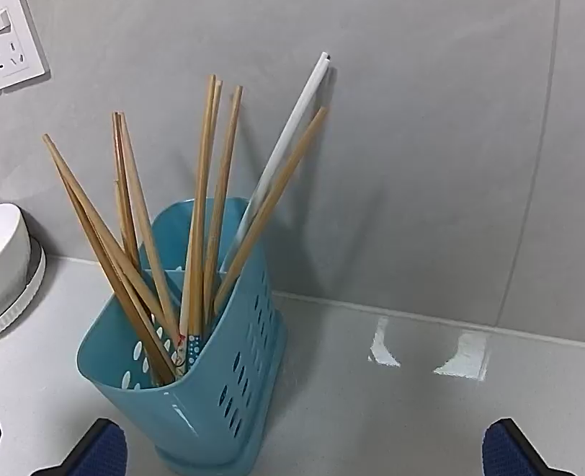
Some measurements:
I want to know how far the surface at column 399, row 307 is from the camera.
A: 0.680 m
B: 0.376 m
B
distance from the light blue slotted utensil holder at pixel column 196, row 410 to the surface at column 110, row 41?
A: 0.271 m
B: 0.036 m
C: 0.071 m
D: 0.139 m
A
Which is nearer to the camera, would you say: the surface at column 110, row 41 or the light blue slotted utensil holder at pixel column 196, row 410?
A: the surface at column 110, row 41
B: the light blue slotted utensil holder at pixel column 196, row 410
B
Say whether the surface at column 87, row 358 is located less than 0.12 m from the camera that shot this.
A: Yes
B: No
B
If I drew a straight line from the surface at column 399, row 307 to the surface at column 470, row 359, how long would it be?
A: 0.165 m
B: 0.113 m
C: 0.078 m
D: 0.240 m
C
I need to know if the surface at column 376, row 475 is closer than 0.6 m to the camera.
A: Yes
B: No
A
How far into the scene is the surface at column 470, row 359, counting from the camera?
A: 0.334 m
B: 0.118 m
C: 0.199 m
D: 0.562 m
A
